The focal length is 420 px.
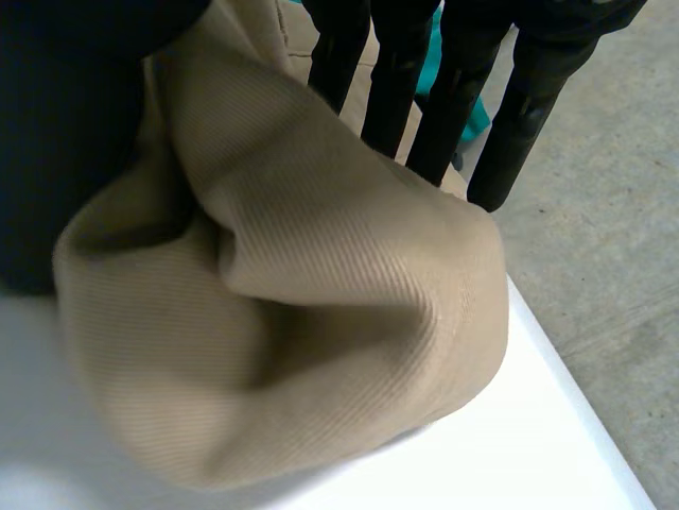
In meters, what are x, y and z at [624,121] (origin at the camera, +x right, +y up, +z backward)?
(0.448, 0.202, -0.643)

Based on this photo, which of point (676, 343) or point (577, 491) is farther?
point (676, 343)

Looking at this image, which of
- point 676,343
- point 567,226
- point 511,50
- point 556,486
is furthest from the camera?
point 511,50

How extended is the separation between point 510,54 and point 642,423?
0.66m

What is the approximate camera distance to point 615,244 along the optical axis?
60.2cm

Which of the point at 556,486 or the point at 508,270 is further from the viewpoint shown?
the point at 508,270

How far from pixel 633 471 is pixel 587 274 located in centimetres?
25.9

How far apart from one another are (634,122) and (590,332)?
328 millimetres

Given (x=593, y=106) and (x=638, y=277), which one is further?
(x=593, y=106)

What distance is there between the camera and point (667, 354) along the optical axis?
53.0 cm

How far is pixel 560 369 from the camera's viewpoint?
55.2cm

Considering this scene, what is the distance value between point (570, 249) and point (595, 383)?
0.20 m

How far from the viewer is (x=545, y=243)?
2.181ft

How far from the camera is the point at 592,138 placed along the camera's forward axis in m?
0.67

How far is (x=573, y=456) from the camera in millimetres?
325

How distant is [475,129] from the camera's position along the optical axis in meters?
0.77

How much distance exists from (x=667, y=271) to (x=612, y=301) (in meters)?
0.08

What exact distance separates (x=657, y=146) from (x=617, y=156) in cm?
4.9

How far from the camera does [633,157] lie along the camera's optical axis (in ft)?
2.03

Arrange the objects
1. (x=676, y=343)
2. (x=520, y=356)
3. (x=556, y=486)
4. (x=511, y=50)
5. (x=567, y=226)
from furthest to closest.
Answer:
(x=511, y=50) > (x=567, y=226) > (x=676, y=343) > (x=520, y=356) > (x=556, y=486)

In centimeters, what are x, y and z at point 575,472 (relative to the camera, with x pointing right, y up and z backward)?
(17.5, -16.1, -30.2)

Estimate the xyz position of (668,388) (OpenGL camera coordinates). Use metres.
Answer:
(0.419, -0.172, -0.521)

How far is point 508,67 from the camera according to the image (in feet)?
2.62
